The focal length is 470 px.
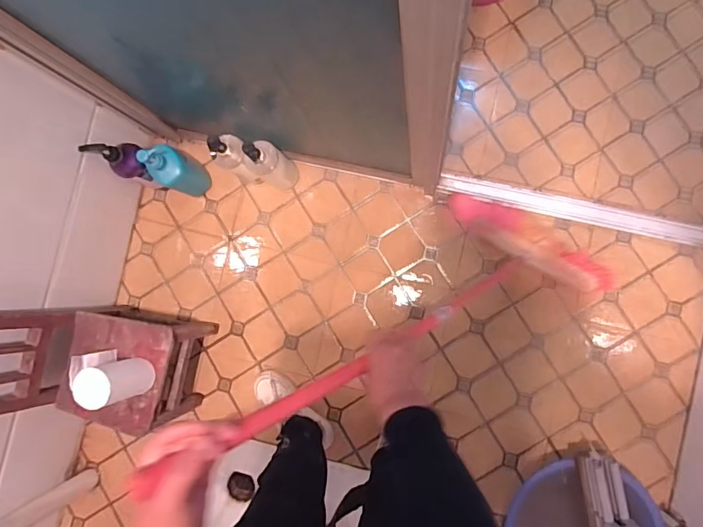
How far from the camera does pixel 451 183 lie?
118.4cm

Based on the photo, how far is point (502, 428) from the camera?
3.818 feet

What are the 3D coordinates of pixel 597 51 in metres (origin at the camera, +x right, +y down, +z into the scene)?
(0.675, -0.579, 1.232)

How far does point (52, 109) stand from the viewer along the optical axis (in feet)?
3.313

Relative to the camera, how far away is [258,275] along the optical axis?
1293 millimetres

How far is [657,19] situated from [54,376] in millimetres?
1773

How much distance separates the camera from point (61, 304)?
3.759 ft

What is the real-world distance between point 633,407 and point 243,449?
3.562 feet

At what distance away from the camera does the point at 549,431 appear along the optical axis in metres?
1.142

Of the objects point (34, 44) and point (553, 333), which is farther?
point (553, 333)

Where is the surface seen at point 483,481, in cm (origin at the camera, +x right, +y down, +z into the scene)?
(33.5, 54.8, 116.2)

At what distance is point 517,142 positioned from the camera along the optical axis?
1253mm

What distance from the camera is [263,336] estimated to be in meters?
1.279

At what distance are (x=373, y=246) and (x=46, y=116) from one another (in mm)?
766

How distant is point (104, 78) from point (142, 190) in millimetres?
346

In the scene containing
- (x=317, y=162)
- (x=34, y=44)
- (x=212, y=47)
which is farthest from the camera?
(x=317, y=162)

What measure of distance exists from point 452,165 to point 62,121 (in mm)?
921

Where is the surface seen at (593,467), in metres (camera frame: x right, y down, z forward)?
(0.507, 0.426, 0.954)

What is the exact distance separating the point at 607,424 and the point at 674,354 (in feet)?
0.782

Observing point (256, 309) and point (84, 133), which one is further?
point (256, 309)

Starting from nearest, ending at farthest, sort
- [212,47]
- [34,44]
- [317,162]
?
[34,44] < [212,47] < [317,162]

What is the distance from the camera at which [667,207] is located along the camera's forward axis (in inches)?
46.35

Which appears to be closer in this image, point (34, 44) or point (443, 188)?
point (34, 44)
